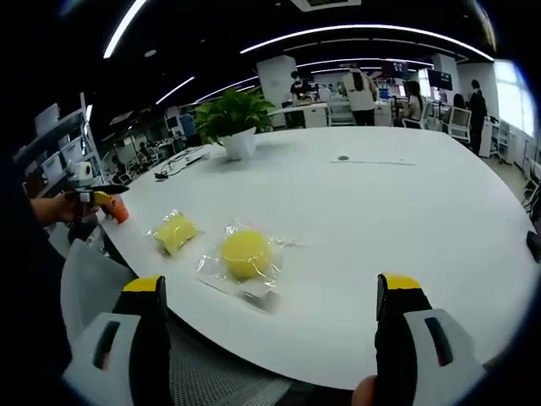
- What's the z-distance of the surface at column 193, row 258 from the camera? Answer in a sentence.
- In camera coordinates, the surface at column 193, row 258 has a depth of 32.0 cm.
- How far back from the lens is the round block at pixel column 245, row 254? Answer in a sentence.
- The distance between the lens and the round block at pixel column 245, row 254 is 25.3 cm.
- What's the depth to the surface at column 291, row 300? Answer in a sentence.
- The depth of the surface at column 291, row 300 is 21.2 cm.
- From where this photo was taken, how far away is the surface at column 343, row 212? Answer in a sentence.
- Along the camera's viewing axis, the surface at column 343, row 212 is 33.6 cm out.
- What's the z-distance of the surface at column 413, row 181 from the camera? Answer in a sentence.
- In this image, the depth of the surface at column 413, row 181 is roughly 35.7 cm.
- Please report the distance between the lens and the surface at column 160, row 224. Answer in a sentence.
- Looking through the camera, the surface at column 160, row 224 is about 46.7 cm away.
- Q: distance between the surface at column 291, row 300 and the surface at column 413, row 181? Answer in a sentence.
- distance from the surface at column 291, row 300 to the surface at column 413, row 181 is roughly 41.9 cm
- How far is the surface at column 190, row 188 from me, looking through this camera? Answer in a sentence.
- The distance between the lens and the surface at column 190, row 188 is 65.6 cm.
